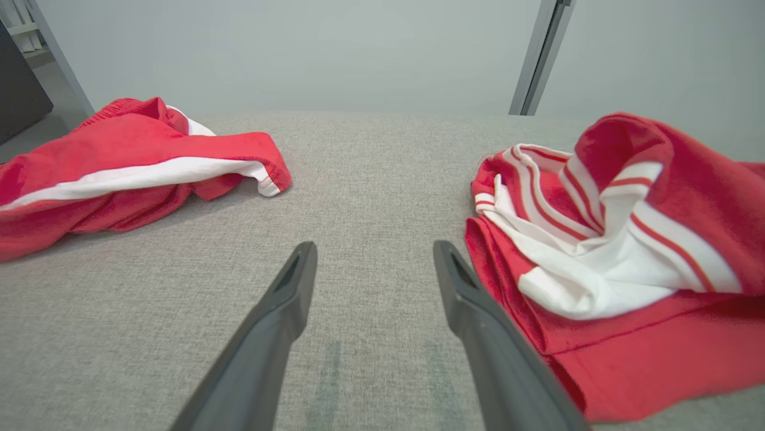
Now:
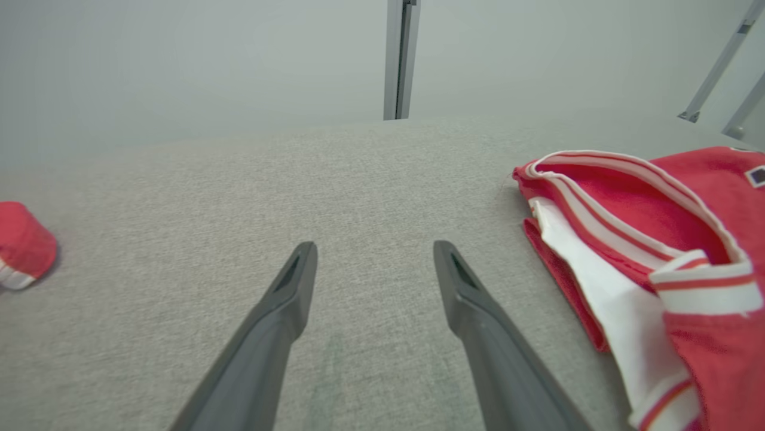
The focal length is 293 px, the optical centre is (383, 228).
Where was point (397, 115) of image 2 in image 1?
[522, 112]
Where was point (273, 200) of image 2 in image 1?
[446, 167]
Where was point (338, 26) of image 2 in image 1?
[486, 21]
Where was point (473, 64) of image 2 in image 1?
[617, 71]
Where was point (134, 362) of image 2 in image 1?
[366, 260]
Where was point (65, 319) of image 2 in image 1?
[308, 223]
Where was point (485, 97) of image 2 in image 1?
[622, 106]
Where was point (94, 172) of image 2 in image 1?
[293, 125]
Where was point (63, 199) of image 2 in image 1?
[278, 140]
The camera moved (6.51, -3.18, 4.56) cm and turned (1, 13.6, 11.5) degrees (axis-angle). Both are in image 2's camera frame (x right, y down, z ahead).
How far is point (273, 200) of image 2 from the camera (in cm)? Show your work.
Match in image 1: (446, 167)
Lens distortion: small
Corrected for the turn = (446, 167) rotated by (-1, -13.6, -11.5) degrees = (363, 169)
Shift in x = 363 − 273 = 90 px
Pixels from centre = 363 − 383 = -20 px
Depth = (focal length × move right − pixels from centre × move ahead) ÷ shift = (293 × 6.51 − (-20) × 4.56) ÷ 90 = (1907.43 − (-91.2)) ÷ 90 = 1998.63 ÷ 90 = 22.2 cm
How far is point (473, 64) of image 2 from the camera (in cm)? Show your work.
Match in image 1: (617, 71)
Lens distortion: too large to triangulate
Estimated depth ≈ 65.3 cm
